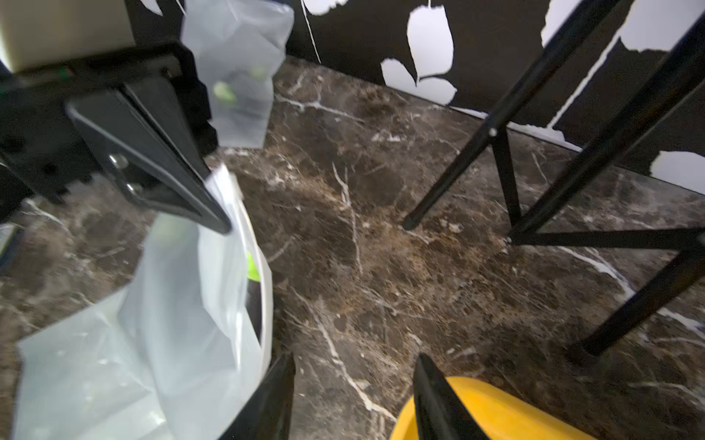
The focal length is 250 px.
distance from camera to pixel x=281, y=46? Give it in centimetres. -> Approx. 47.5 centimetres
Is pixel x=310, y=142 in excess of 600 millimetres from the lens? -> No
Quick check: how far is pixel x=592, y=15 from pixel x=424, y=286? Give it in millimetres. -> Approx. 227 millimetres
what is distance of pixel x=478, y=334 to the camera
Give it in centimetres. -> Approx. 25.0 centimetres
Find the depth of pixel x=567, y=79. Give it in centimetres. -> Approx. 28.7 centimetres
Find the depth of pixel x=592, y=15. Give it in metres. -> Approx. 0.108 metres
